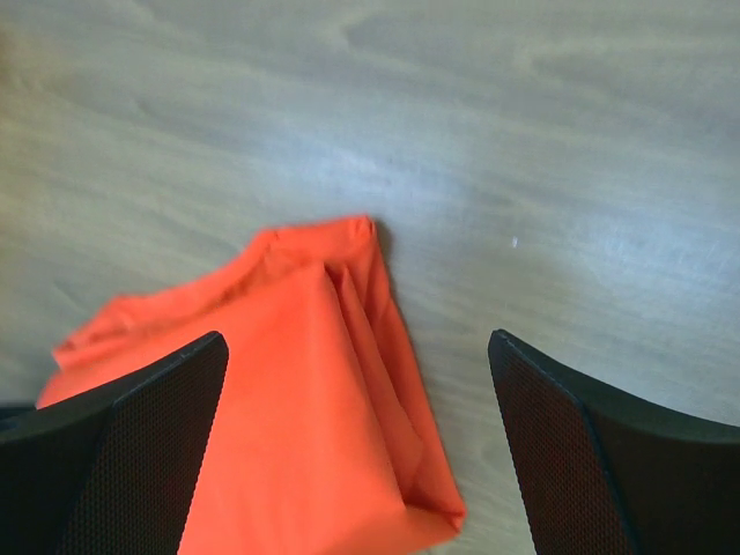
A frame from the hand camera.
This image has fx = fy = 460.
the orange cloth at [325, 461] distance (gripper tips) - 10cm
